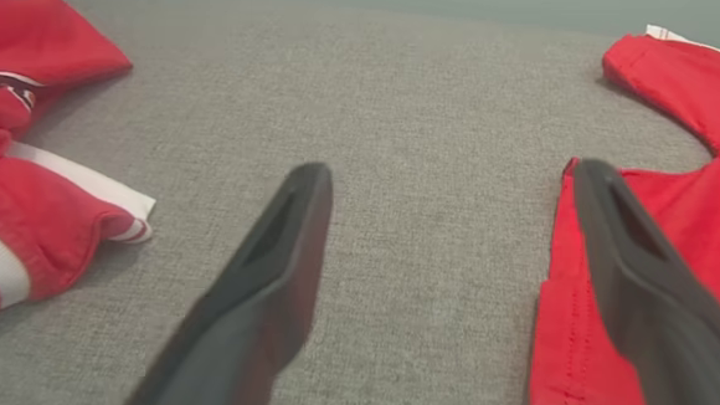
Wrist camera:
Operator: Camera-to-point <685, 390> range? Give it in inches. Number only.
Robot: 2.7
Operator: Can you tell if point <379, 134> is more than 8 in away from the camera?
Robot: yes
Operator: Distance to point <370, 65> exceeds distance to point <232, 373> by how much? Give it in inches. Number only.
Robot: 11.7
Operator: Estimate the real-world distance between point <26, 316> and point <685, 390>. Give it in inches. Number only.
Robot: 8.9
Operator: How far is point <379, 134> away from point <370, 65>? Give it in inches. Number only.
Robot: 3.1
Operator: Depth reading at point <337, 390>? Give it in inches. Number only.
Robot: 8.5
